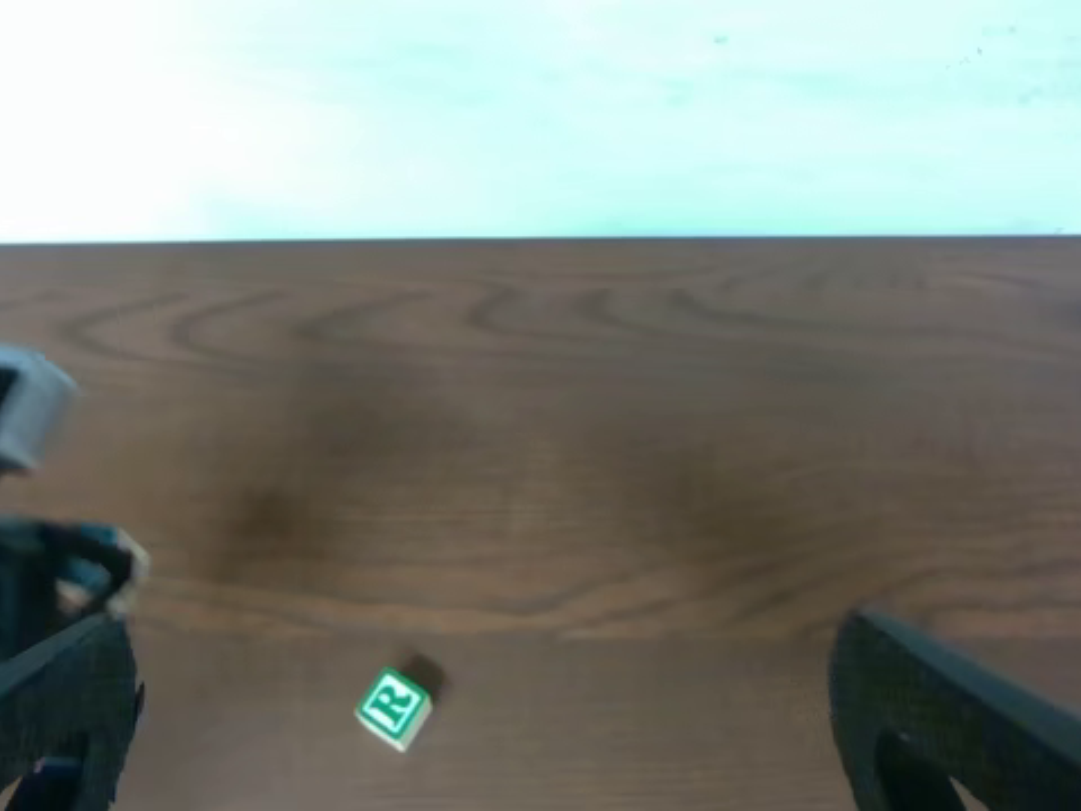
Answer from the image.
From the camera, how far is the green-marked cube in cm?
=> About 39.6 centimeters
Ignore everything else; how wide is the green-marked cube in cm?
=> About 3.3 centimeters
